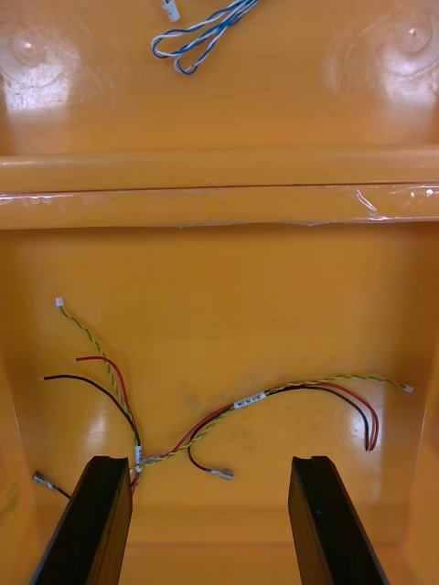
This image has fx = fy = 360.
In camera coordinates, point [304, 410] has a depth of 260 mm.
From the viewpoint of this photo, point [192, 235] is 224 mm away.
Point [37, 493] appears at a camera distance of 285 mm.
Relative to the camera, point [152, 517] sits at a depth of 291 mm.
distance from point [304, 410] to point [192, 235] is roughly 149 mm
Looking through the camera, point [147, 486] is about 282 mm away.
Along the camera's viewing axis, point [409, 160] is 150 mm out.
